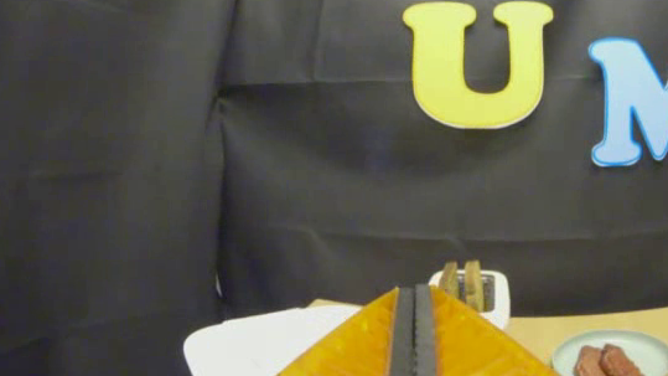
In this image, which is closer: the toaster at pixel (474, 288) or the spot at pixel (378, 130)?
the toaster at pixel (474, 288)
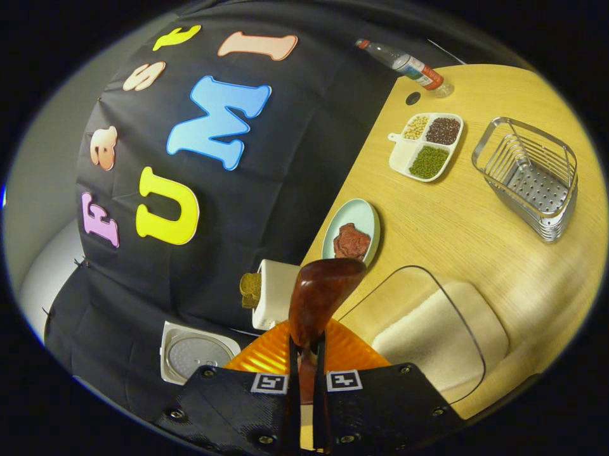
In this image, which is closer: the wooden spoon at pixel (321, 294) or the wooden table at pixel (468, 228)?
the wooden spoon
